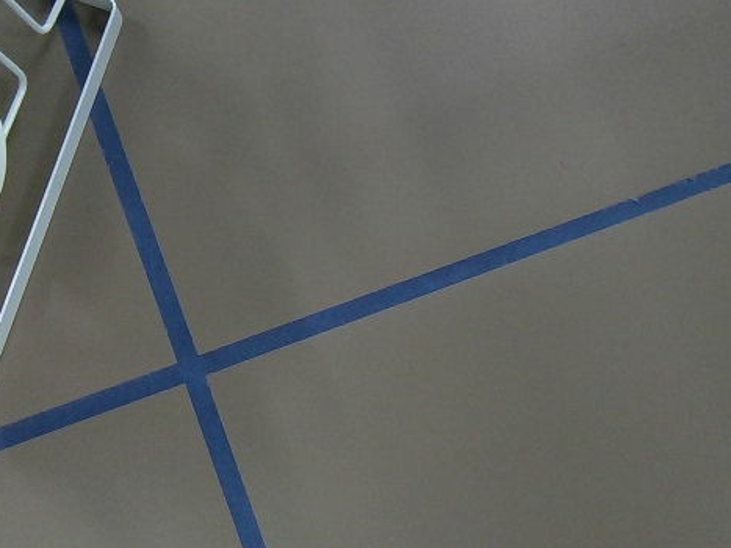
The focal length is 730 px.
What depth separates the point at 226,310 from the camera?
0.340 m

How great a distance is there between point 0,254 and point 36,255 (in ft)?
0.051

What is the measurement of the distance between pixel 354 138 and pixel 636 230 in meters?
0.148

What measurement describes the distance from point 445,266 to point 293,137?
0.097m

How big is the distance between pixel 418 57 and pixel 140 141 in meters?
0.142

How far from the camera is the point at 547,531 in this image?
344 millimetres

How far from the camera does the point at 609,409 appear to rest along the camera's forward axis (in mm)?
354

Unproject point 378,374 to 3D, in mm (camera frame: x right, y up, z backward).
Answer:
(6, -48, -344)

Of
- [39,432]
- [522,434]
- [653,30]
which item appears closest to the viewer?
[39,432]

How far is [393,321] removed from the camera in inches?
13.71

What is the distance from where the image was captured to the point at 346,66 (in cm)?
36.1

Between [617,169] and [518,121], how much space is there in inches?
2.19

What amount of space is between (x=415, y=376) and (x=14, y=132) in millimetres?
219

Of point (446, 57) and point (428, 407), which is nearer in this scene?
point (428, 407)

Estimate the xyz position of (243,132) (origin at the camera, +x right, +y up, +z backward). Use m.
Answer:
(-0.059, 0.068, -0.351)

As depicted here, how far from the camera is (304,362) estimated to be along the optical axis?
341mm

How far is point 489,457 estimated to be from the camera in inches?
13.58

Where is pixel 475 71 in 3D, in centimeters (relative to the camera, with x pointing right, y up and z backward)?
(5.5, 10.1, -36.8)

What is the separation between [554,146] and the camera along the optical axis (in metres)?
0.368

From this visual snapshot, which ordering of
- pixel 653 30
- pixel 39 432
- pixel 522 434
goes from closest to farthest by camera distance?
pixel 39 432
pixel 522 434
pixel 653 30

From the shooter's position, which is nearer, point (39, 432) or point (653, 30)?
point (39, 432)

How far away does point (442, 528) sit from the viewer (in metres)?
0.338
